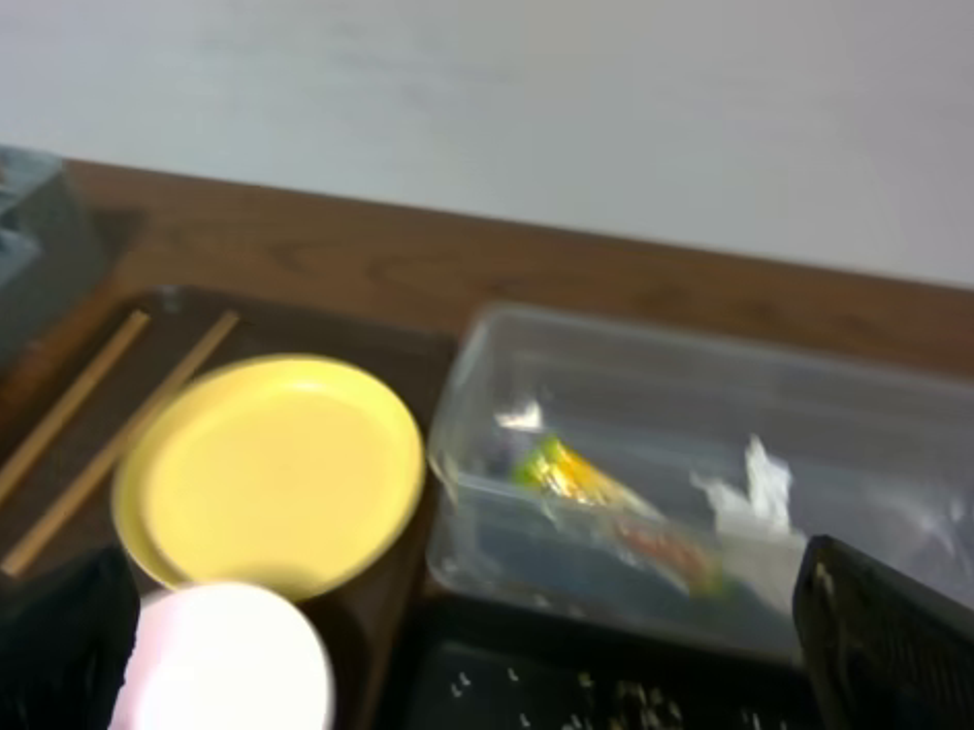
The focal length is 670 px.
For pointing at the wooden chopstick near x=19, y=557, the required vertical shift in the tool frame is down.
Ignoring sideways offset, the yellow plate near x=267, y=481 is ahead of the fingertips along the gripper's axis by 280 mm.
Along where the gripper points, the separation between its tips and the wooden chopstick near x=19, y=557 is 229 mm.
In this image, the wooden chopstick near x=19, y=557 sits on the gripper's left.
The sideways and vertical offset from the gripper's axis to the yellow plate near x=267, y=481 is 119 mm to the left and 177 mm down.
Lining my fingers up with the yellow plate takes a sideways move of 119 mm to the left.
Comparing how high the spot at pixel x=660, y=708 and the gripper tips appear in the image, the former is lower.
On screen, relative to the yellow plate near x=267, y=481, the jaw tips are lower.
